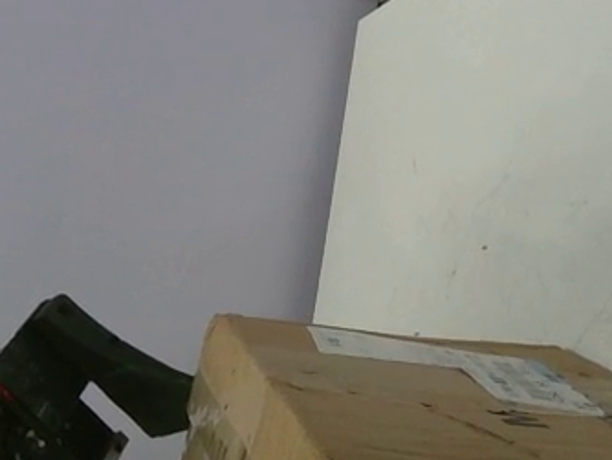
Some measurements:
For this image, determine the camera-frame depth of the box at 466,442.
Approximately 24.6 cm.
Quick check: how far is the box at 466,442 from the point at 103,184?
Approximately 60.7 cm.
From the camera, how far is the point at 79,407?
Approximately 39.6 cm.
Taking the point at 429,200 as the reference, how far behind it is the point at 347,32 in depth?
Approximately 24.7 cm.
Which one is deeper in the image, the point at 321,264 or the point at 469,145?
The point at 321,264.
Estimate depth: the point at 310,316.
Approximately 84.7 cm.
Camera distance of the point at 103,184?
Approximately 77.5 cm.
